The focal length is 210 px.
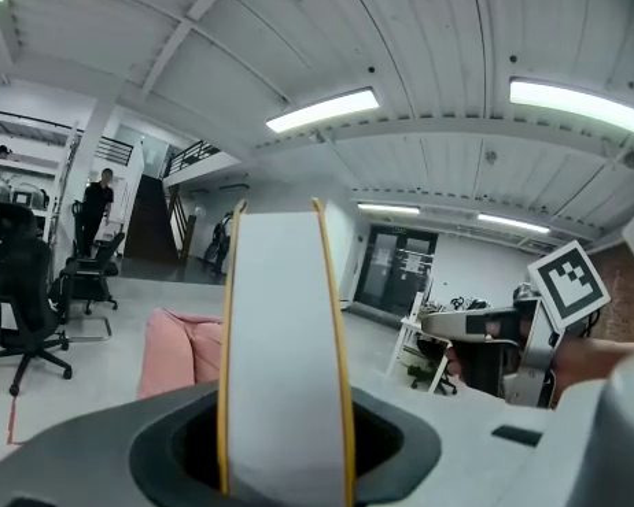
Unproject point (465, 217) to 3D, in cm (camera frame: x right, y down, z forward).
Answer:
(318.1, -82.1, 407.2)

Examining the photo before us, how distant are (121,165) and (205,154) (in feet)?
6.206

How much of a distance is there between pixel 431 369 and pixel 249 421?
9.857 ft

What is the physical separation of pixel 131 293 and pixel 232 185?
3.492 m

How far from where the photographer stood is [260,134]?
2.964 metres

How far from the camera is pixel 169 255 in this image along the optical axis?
13.277ft

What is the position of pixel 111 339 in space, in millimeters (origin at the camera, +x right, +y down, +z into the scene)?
(-1786, 725, 1183)

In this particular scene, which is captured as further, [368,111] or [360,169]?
[360,169]

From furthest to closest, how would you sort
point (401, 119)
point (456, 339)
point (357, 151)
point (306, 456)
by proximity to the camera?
1. point (357, 151)
2. point (401, 119)
3. point (456, 339)
4. point (306, 456)

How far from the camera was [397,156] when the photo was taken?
2.906 meters

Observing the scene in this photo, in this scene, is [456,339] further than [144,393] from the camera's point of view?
No

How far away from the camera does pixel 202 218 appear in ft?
16.162

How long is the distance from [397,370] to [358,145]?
3163mm

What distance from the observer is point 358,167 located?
3.521m

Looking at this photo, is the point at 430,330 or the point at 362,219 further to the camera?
the point at 362,219

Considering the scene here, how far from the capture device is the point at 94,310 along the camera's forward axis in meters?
1.413

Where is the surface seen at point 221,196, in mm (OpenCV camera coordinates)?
(-2495, -1579, 5105)

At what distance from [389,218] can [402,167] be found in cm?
226.7

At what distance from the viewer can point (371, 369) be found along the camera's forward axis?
7.748ft

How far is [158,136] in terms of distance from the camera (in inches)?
143.39

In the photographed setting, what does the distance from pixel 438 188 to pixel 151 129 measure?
598.0 centimetres

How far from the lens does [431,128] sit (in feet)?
6.422

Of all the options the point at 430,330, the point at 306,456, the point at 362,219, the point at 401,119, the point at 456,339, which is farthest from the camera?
the point at 362,219
